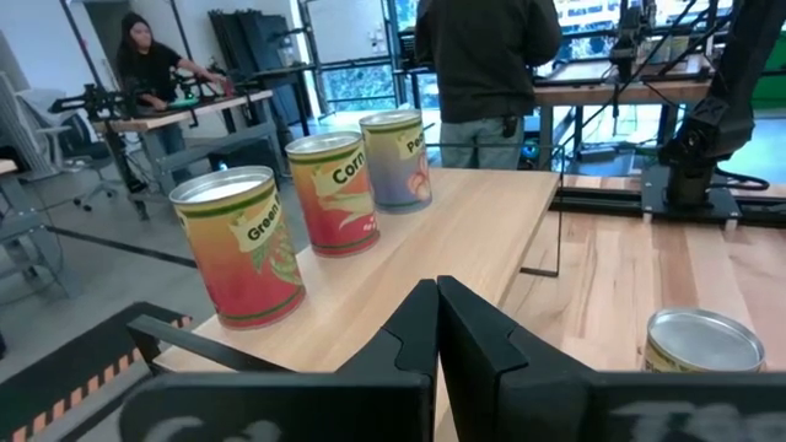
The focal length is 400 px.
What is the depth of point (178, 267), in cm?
255.2
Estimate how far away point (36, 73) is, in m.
3.550
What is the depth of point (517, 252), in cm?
32.5
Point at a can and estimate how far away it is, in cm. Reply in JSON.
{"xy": [227, 201], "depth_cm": 24.3}
